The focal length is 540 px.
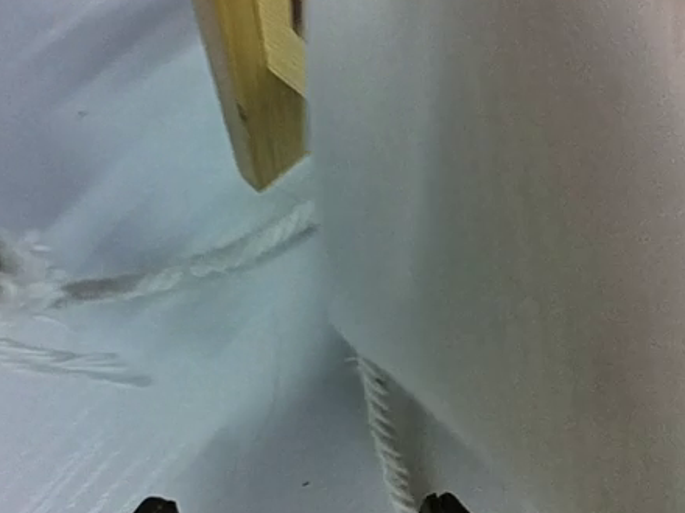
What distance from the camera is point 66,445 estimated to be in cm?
13.6

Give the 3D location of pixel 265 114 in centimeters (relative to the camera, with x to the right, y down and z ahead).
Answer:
(-2.1, -3.9, 14.1)

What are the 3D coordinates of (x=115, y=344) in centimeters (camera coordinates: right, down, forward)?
(-6.7, 2.7, 14.9)

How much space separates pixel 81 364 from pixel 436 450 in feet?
0.350

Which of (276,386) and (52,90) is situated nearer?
(276,386)

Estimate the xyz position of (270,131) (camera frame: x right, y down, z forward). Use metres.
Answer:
(-0.020, -0.035, 0.147)

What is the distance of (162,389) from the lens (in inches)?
5.68

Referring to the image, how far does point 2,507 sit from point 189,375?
0.075 m

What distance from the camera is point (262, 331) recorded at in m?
0.152

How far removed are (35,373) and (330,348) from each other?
92 mm

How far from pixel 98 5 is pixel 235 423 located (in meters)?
0.194

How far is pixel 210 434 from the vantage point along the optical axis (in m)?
0.140

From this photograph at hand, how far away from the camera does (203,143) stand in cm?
17.7

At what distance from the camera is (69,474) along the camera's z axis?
0.133m

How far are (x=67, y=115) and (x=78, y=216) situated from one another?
0.048 metres

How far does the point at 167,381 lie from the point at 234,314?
0.091 feet

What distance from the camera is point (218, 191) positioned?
0.170 metres

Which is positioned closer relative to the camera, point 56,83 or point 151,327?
point 151,327

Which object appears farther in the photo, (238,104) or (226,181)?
(226,181)

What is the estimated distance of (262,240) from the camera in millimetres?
164

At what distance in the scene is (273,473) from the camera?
13.6cm
